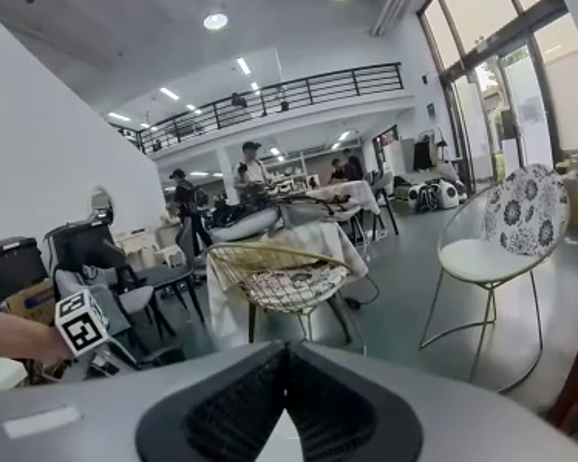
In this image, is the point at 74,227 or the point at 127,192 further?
the point at 127,192

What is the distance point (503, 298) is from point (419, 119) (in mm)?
5197

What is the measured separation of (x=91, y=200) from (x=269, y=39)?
5249 mm

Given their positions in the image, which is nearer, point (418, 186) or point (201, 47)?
point (418, 186)

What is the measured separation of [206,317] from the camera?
69.86 inches

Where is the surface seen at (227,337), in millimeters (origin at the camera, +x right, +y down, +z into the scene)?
(-406, 711, 1445)

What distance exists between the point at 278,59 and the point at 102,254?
5753 mm

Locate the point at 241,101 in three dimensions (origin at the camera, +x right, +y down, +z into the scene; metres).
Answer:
(-1.195, -3.283, 5.364)

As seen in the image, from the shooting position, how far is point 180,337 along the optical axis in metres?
1.53

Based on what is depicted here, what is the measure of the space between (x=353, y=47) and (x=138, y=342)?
684.6 centimetres

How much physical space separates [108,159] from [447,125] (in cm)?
625.6

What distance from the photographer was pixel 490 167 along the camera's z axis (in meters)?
3.40

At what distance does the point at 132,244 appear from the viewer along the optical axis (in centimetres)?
284.4

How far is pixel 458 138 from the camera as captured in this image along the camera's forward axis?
391.1cm

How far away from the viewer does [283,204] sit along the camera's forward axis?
3.650ft

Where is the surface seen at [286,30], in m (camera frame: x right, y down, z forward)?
(-0.063, -4.833, 4.547)

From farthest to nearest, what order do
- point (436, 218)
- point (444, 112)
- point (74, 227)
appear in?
point (444, 112) → point (436, 218) → point (74, 227)

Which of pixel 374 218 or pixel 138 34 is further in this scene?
pixel 138 34

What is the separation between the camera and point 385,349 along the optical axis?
1.02 metres

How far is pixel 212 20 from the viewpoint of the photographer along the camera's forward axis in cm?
368.9

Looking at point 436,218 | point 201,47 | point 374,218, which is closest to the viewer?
point 374,218

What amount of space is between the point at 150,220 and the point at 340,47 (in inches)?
230.95

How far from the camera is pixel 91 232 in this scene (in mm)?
1819
